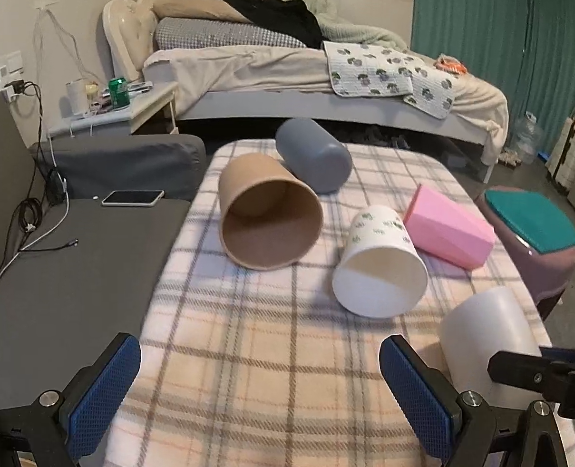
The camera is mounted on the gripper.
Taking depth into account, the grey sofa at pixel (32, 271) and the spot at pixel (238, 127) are 145.1 cm apart.
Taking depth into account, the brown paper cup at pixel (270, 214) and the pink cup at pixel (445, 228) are 18.4 cm apart.
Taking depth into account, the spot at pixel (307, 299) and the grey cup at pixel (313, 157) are 16.8 cm apart.
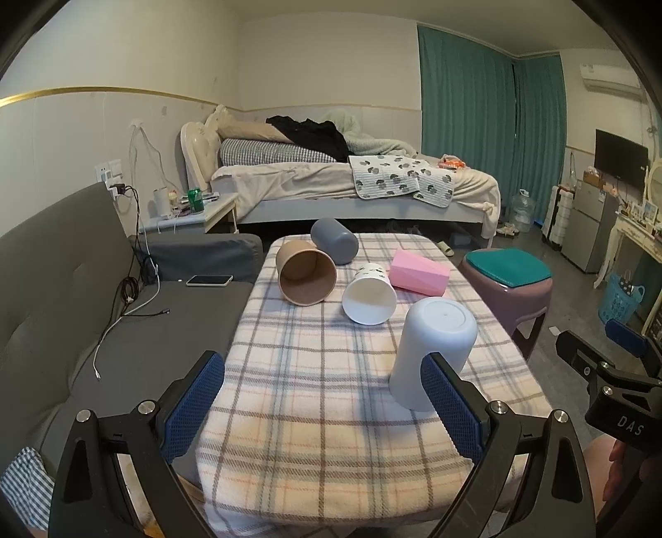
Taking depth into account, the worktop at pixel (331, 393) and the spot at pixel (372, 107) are 306.0 cm apart.
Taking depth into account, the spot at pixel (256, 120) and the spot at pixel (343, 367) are 301.3 cm apart.
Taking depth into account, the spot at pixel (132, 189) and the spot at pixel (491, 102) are 393.5 cm apart.
